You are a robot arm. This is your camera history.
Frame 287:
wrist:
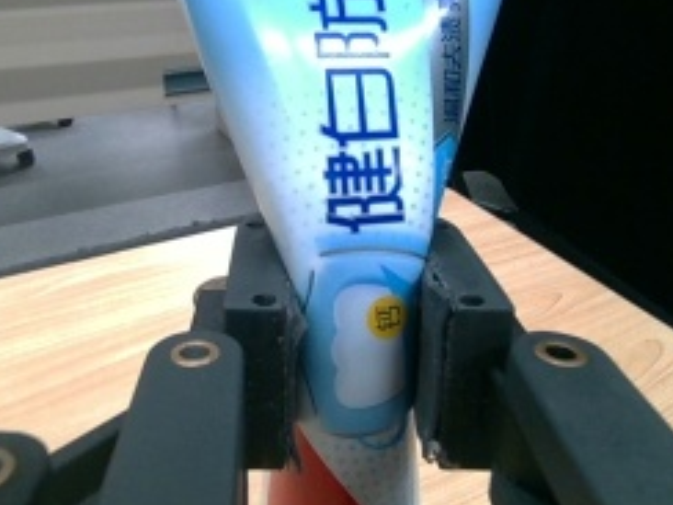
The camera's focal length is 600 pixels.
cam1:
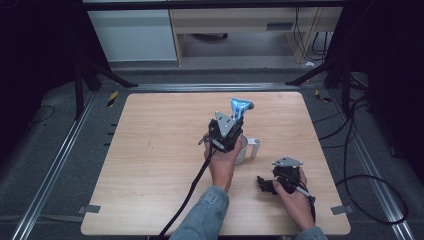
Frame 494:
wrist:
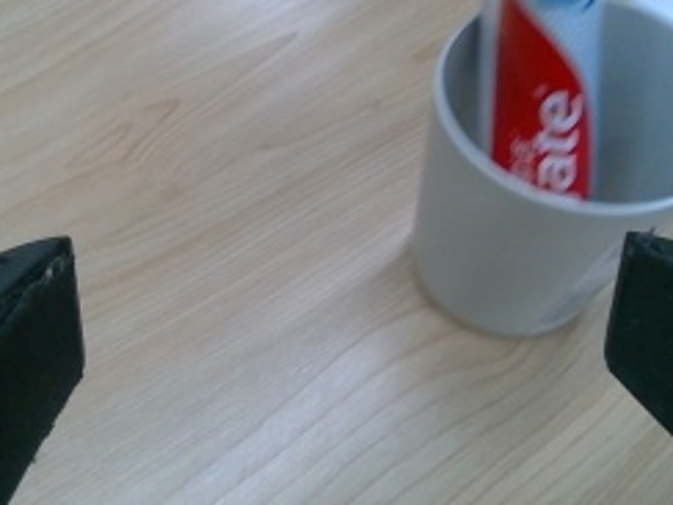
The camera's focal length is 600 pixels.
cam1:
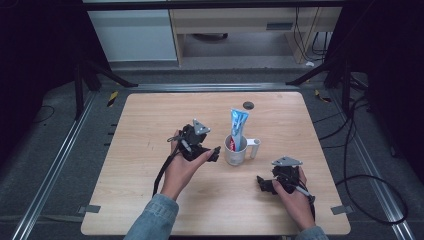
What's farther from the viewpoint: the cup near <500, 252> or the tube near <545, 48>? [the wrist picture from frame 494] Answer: Farther: the cup
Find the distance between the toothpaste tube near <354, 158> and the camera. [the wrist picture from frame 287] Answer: The camera is 3.4 inches from the toothpaste tube near <354, 158>.
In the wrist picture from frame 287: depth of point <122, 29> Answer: Roughly 53.3 inches.
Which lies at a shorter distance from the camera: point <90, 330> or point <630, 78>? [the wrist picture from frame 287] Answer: I'd say point <90, 330>.
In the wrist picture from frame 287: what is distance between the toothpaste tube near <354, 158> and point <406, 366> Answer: Around 1.3 inches.
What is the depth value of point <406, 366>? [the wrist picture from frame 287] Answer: Close to 3.6 inches.
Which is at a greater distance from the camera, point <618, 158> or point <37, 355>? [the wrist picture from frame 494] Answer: The more distant is point <618, 158>.
